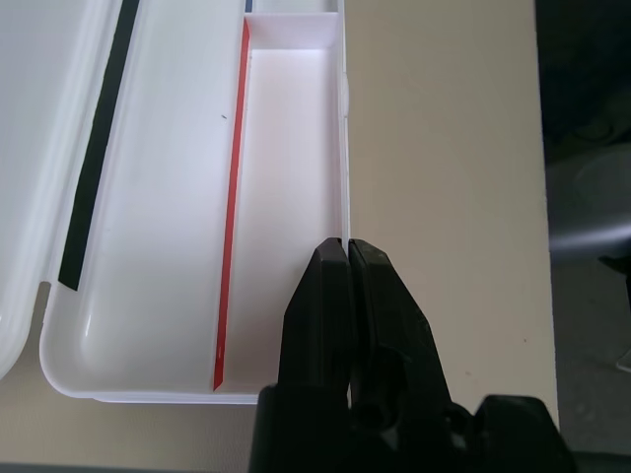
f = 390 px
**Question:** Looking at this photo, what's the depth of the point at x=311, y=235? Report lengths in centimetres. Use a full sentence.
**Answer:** Measured from the camera, the point at x=311, y=235 is 13.5 cm away.

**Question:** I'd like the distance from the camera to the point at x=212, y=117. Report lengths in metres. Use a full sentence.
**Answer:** The camera sees the point at x=212, y=117 at a depth of 0.149 m.

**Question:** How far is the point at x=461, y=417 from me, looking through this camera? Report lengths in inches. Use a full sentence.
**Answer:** The point at x=461, y=417 is at a depth of 2.5 in.

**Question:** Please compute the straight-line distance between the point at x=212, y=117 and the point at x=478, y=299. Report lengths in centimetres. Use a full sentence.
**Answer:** The point at x=212, y=117 and the point at x=478, y=299 are 12.0 cm apart.

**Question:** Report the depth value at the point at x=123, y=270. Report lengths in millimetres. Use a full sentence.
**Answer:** The point at x=123, y=270 appears at a camera distance of 128 mm.

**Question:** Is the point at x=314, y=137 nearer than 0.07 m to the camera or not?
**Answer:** no

